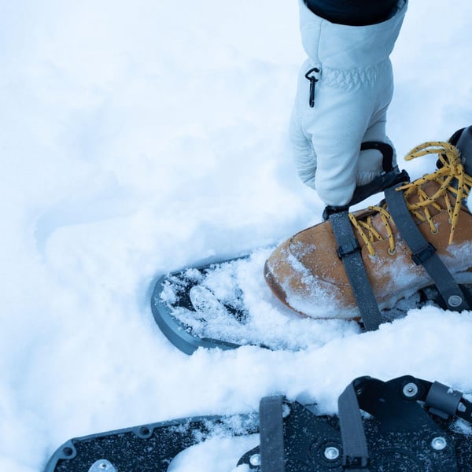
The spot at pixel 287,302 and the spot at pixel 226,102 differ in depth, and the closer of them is the spot at pixel 287,302.
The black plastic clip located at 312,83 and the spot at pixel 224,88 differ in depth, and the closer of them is the black plastic clip located at 312,83.
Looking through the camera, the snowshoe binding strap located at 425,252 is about 87.7 cm away.
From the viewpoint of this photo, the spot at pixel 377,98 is 88.6 cm away.
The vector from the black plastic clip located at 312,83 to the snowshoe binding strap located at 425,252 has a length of 19.6 cm.
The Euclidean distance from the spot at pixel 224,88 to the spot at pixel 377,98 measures 36.8 cm.
